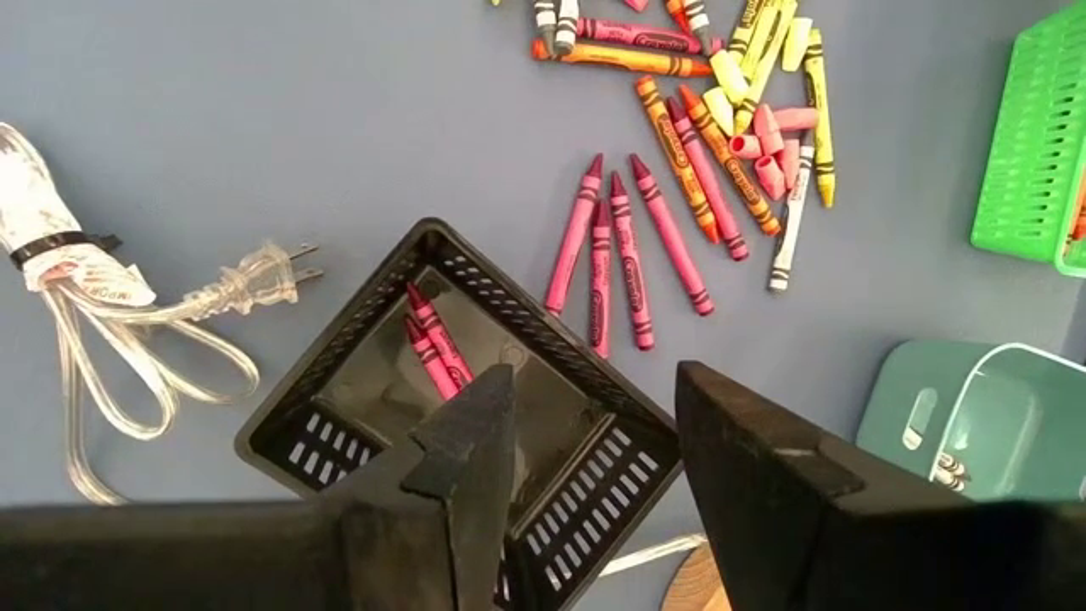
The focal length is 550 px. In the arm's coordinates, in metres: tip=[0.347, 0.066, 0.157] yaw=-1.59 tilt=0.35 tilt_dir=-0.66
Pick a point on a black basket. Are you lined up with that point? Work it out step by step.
Black basket: at (340, 408)
Where the gripper would land: (490, 317)
Error right in the picture ≈ -0.069 m
Error up in the picture ≈ -0.041 m
Picture right, in the arm's axes = (cos(yaw), sin(yaw)) = (cos(-1.59), sin(-1.59)) = (-0.019, -1.000)
Picture up, in the arm's axes = (-sin(yaw), cos(yaw)) = (1.000, -0.019)
Move = error right × picture right + error up × picture up = -0.069 × (-0.019, -1.000) + (-0.041) × (1.000, -0.019) = (-0.040, 0.070) m
Target = tip + move = (0.347, 0.066) + (-0.040, 0.070) = (0.307, 0.136) m
Distance to move = √((-0.040)² + 0.070²) = 0.081 m
Lined up (within 0.02 m)? 0.081 ≥ 0.02, so no
